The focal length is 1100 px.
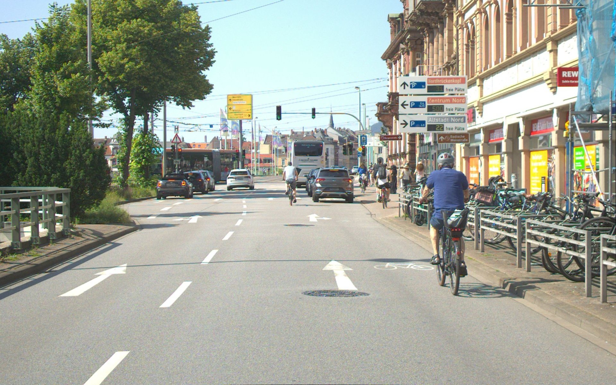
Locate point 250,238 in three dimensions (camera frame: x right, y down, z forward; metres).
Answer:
(-1.22, 1.09, 23.96)

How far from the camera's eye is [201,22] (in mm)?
56825

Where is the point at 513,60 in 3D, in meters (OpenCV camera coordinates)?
(7.40, -4.54, 39.20)

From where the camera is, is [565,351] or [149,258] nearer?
[565,351]

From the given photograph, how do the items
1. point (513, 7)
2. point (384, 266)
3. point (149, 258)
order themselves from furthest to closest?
point (513, 7)
point (149, 258)
point (384, 266)

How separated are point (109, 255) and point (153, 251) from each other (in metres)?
0.89

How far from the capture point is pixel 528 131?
39675 mm

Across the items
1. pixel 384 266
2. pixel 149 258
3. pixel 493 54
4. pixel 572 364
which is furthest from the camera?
pixel 493 54

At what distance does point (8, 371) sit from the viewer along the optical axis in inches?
354

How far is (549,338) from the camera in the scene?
10.3 meters

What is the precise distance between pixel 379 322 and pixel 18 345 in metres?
3.56

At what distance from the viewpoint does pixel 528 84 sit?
37303mm

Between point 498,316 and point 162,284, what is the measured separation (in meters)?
5.44

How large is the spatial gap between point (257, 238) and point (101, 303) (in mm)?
10588

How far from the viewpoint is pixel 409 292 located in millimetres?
14137

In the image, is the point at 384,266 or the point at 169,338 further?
the point at 384,266

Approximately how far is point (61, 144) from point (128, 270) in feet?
43.7

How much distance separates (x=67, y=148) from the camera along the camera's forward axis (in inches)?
1194

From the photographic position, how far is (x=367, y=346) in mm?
9736

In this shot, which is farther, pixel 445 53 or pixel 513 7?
pixel 445 53

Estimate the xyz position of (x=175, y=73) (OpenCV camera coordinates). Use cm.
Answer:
(-680, -594, 5731)

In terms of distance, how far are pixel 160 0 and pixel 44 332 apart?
47.1 meters

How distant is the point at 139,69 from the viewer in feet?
180
